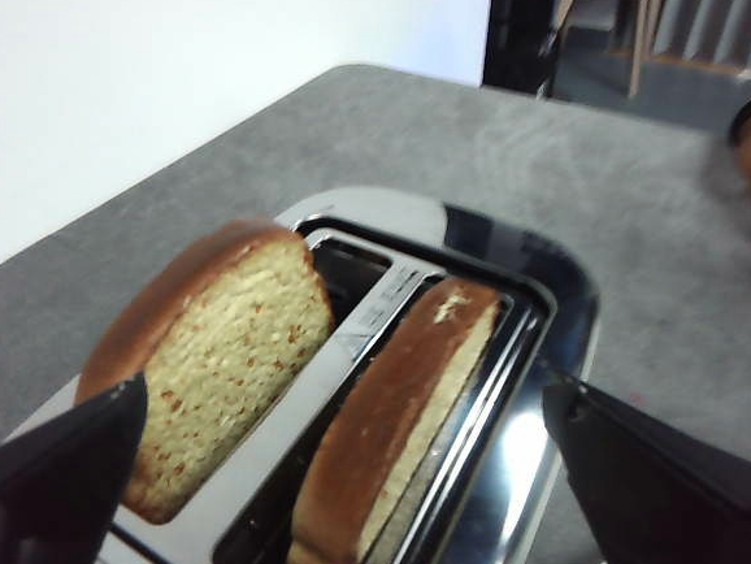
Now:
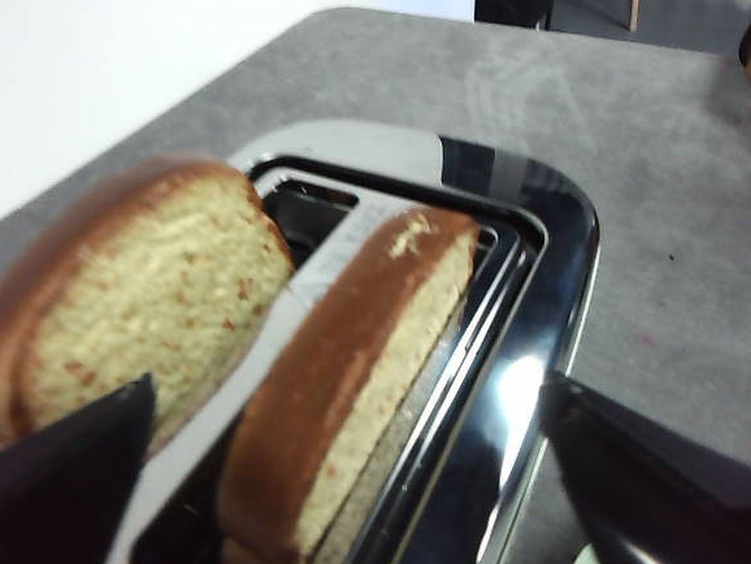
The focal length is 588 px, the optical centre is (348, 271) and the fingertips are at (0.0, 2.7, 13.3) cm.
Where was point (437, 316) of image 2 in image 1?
[464, 370]
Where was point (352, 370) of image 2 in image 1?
[408, 413]
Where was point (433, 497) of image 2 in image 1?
[459, 524]
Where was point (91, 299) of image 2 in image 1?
[186, 339]
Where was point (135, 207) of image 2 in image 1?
[225, 265]
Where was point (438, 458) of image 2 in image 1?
[463, 491]
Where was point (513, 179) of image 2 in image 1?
[526, 253]
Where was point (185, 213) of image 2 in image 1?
[258, 270]
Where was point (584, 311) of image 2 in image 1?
[585, 371]
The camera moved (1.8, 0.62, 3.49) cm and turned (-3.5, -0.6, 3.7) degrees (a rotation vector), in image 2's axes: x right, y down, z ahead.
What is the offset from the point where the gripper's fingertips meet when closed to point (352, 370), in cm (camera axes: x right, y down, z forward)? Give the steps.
Match in image 1: (408, 413)
Lens distortion: small
With the camera's turn undone = (408, 413) rotated by (3.5, 0.6, -3.7) degrees = (421, 371)
Parallax in x = 421 - 352 = 69 px
Pixels from centre = 421 - 348 = 73 px
Depth = (focal length * move right - pixels from centre * move ahead) / parallax = (588 * 1.8 - 73 * 3.49) / 69 = (1058.4 - 254.77) / 69 = 803.63 / 69 = 11.6 cm
Right of the camera = (x - centre x) * depth / focal length = (352 - 348) * 11.6 / 588 = 0.1 cm
Down from the camera = (y - centre y) * depth / focal length = (370 - 271) * 11.6 / 588 = 2.0 cm
From the fingertips = (right, down, depth) - fingertips = (0.1, 2.0, 11.6) - (0.0, 2.7, 13.3) = (0.1, -0.7, -1.7) cm
If I closed now, would that point be between the fingertips? maybe
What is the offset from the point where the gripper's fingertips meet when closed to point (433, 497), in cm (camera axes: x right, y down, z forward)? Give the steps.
Match in image 1: (459, 524)
Lens distortion: small
With the camera's turn undone = (459, 524) rotated by (3.5, 0.6, -3.7) degrees = (477, 475)
Parallax in x = 477 - 433 = 44 px
Pixels from centre = 477 - 348 = 129 px
Depth = (focal length * move right - pixels from centre * move ahead) / parallax = (588 * 1.8 - 129 * 3.49) / 44 = (1058.4 - 450.21) / 44 = 608.19 / 44 = 13.8 cm
Right of the camera = (x - centre x) * depth / focal length = (433 - 348) * 13.8 / 588 = 2.0 cm
Down from the camera = (y - centre y) * depth / focal length = (497 - 271) * 13.8 / 588 = 5.3 cm
From the fingertips = (right, down, depth) - fingertips = (2.0, 5.3, 13.8) - (0.0, 2.7, 13.3) = (2.0, 2.6, 0.5) cm
If I closed now, would that point be between the fingertips? no
